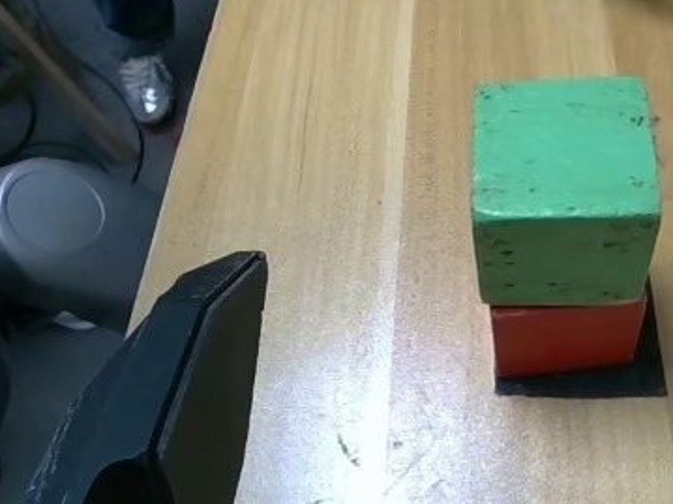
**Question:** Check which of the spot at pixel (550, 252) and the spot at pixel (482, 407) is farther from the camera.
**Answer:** the spot at pixel (482, 407)

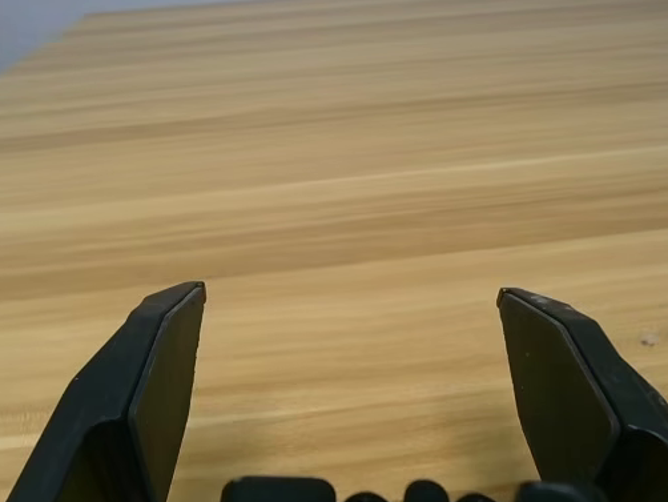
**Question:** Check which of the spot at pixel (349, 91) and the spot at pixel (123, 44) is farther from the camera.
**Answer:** the spot at pixel (123, 44)

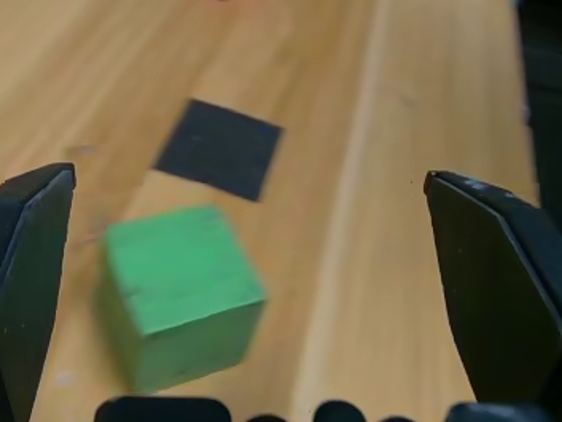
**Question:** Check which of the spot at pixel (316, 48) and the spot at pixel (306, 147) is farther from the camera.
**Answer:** the spot at pixel (316, 48)

